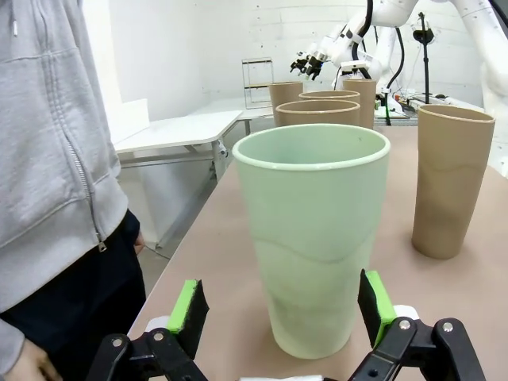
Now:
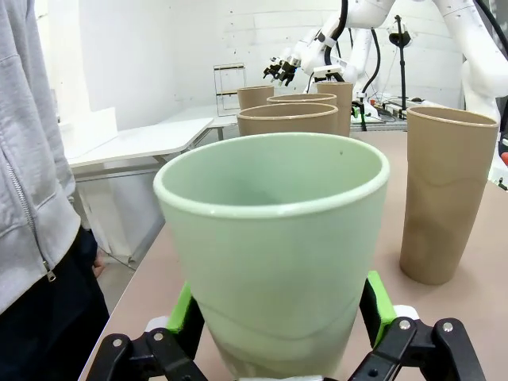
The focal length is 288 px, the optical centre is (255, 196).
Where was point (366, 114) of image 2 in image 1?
[390, 109]
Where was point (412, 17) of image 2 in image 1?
[435, 14]
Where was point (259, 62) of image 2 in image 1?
[286, 56]
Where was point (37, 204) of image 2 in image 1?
[94, 181]
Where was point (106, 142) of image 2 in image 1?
[139, 131]
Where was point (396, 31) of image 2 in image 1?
[420, 28]
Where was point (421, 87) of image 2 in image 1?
[445, 84]
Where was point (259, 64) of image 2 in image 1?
[285, 58]
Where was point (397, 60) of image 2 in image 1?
[420, 57]
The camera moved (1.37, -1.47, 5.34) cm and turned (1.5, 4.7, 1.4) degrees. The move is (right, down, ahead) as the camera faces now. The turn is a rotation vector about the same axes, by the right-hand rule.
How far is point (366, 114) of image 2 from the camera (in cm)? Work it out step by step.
Match in image 1: (390, 109)
Lens distortion: too large to triangulate
Depth by eye ≈ 172.8 cm
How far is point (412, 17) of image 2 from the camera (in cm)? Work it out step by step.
Match in image 1: (435, 14)
Lens distortion: too large to triangulate
Depth by eye ≈ 274.4 cm
